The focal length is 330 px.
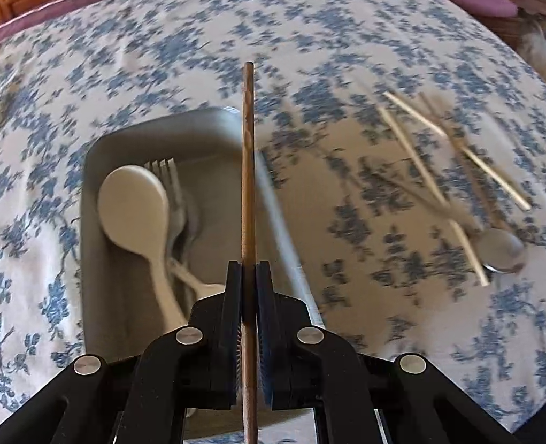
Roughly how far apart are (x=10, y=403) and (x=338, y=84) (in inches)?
16.93

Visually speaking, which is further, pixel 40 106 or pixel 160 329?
pixel 40 106

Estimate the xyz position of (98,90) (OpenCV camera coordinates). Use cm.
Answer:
(-20.6, -15.3, 32.8)

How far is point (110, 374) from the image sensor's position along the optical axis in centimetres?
6.9

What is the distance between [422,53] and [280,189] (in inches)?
11.99

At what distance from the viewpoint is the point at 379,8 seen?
439 mm

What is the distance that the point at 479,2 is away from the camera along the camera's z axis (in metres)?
0.756

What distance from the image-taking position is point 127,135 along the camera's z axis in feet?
0.734

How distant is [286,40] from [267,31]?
37mm

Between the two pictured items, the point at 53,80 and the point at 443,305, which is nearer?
the point at 443,305

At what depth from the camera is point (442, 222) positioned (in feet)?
0.808

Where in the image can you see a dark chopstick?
(248,168)

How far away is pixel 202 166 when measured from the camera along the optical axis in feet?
0.873

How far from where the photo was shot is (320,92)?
0.320 metres

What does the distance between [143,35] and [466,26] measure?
0.545 meters

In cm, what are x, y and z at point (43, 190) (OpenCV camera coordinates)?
(-21.8, -2.6, 25.8)

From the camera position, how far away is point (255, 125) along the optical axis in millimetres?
295

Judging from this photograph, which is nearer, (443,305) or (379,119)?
(443,305)
